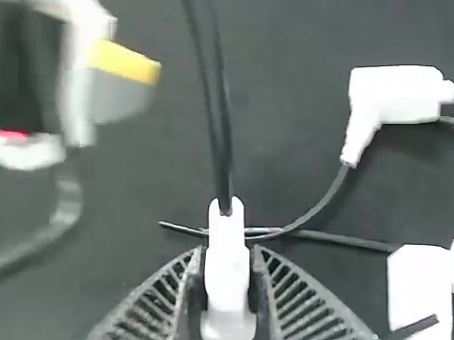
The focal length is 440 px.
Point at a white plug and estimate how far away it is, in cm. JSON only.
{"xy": [227, 323], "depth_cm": 12.8}
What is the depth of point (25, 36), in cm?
11.1
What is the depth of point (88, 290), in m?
0.24
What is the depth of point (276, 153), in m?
0.27
